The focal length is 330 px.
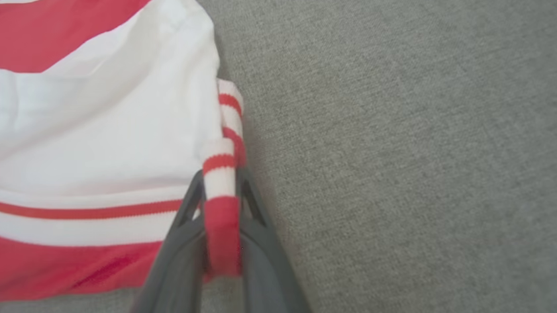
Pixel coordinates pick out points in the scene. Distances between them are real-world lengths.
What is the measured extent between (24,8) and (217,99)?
21.0cm

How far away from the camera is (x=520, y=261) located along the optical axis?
0.094 meters

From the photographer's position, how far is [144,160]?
0.406ft

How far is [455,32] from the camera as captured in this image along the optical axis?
0.134 m

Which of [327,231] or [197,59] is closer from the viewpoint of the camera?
[327,231]

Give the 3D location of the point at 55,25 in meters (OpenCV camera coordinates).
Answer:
(-0.145, -0.086, 0.193)

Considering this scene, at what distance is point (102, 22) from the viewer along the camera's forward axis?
184 millimetres

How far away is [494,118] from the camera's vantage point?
11.3 cm

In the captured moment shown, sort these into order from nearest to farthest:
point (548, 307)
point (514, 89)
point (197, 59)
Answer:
1. point (548, 307)
2. point (514, 89)
3. point (197, 59)

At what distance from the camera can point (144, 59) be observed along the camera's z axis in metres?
0.147

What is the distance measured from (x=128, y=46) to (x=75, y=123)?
4.4 centimetres

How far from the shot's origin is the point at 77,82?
5.30 inches

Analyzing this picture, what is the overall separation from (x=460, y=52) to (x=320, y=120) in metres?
0.057

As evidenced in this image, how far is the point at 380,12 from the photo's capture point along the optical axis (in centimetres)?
14.9

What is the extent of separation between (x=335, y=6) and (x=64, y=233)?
15.3 centimetres

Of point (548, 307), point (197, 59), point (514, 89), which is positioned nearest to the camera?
point (548, 307)

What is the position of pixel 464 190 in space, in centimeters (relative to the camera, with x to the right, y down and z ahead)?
(5.6, 1.1, 10.5)

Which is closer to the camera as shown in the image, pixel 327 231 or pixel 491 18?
pixel 327 231

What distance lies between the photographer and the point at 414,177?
10.9 cm

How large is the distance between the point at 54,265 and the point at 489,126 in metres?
0.162

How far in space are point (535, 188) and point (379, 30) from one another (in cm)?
8.2

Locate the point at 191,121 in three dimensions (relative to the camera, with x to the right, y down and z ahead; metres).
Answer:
(-0.035, -0.014, 0.128)

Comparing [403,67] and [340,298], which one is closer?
[340,298]
